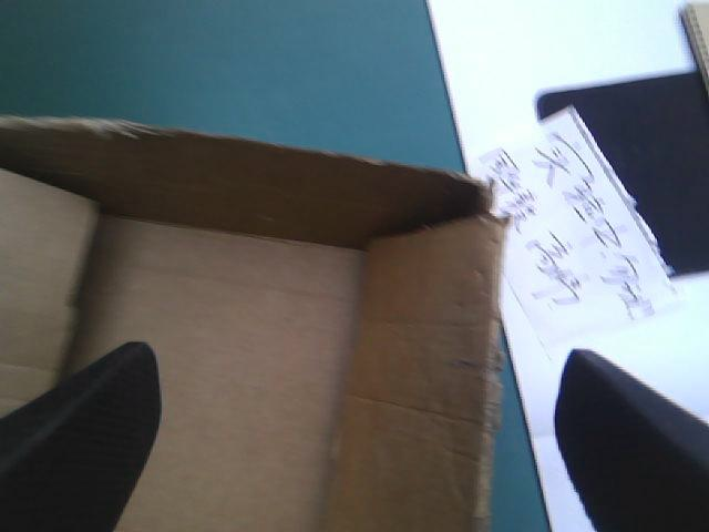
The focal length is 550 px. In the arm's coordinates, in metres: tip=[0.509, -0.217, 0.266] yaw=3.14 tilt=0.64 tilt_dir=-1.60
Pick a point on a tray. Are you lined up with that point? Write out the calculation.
Tray: pixel (255, 300)
Where the gripper would land if lowered straight down: (346, 391)
Gap right in the picture ≈ -0.054 m
Gap up in the picture ≈ 0.050 m
Picture right, in the arm's axes = (cos(yaw), sin(yaw)) = (cos(3.14), sin(3.14)) = (-1.000, 0.002)
Picture up, in the arm's axes = (-sin(yaw), cos(yaw)) = (-0.002, -1.000)
Move = gap right × picture right + gap up × picture up = -0.054 × (-1.000, 0.002) + 0.050 × (-0.002, -1.000) = (0.054, -0.050) m
Goal = tip + move = (0.509, -0.217) + (0.054, -0.050) = (0.563, -0.267) m
Length of the move = √(0.054² + (-0.050)²) = 0.074 m
Lined up (within 0.02 m)? 0.074 ≥ 0.02, so no
